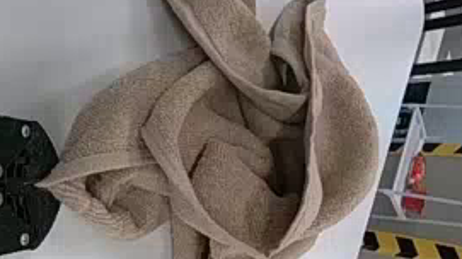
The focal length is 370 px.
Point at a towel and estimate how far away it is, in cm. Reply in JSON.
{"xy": [222, 145], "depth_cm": 24.6}
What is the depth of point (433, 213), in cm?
197.8
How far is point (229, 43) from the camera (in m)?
0.262
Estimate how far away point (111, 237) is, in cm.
23.5
